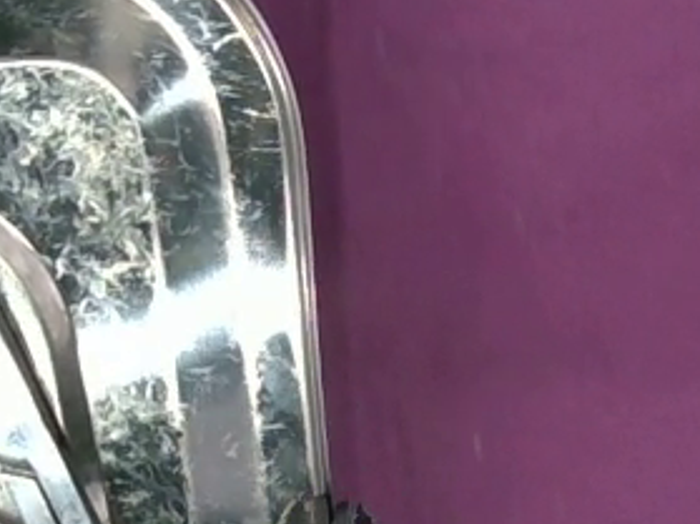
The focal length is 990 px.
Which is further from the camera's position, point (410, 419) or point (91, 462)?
point (410, 419)

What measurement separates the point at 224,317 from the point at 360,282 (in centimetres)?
4.6

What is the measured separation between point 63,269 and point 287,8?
0.06m

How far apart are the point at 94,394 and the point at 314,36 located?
0.07 m

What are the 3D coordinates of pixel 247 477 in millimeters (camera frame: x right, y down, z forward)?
(-15, 32, 145)

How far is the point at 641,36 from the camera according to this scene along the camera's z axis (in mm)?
171

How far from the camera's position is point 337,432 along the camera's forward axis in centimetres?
18.8

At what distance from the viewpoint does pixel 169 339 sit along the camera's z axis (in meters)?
0.14

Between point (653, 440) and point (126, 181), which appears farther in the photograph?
point (653, 440)

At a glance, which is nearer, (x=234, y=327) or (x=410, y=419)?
(x=234, y=327)

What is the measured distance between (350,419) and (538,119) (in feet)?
0.21

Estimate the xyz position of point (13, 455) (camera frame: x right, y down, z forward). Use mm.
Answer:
(-50, 29, 143)

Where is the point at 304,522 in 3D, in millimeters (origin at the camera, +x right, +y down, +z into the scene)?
(-6, 35, 129)

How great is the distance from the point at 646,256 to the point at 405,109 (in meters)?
0.05

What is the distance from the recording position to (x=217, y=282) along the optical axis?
139 mm

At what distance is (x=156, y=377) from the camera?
0.469 ft

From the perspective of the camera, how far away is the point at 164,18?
130 mm

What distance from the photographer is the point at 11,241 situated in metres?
0.14

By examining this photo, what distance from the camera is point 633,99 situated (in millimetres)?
174

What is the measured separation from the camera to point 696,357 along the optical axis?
0.18 metres

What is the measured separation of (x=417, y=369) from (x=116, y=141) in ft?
0.25
